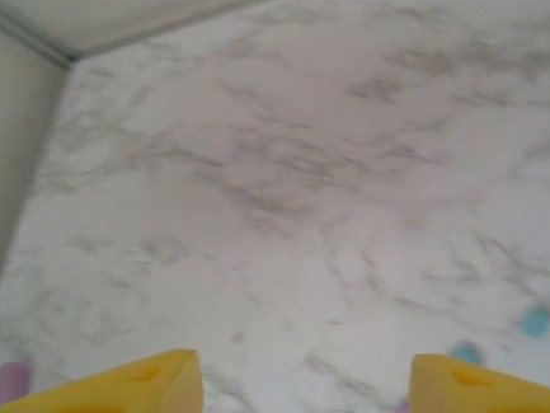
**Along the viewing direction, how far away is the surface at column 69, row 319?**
approx. 64.9 cm

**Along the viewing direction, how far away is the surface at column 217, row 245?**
approx. 55.1 cm

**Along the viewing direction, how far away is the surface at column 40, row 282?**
approx. 71.1 cm

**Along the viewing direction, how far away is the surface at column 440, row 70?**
approx. 46.9 cm

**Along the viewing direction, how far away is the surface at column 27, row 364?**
approx. 66.3 cm

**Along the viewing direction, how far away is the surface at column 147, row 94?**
approx. 72.6 cm

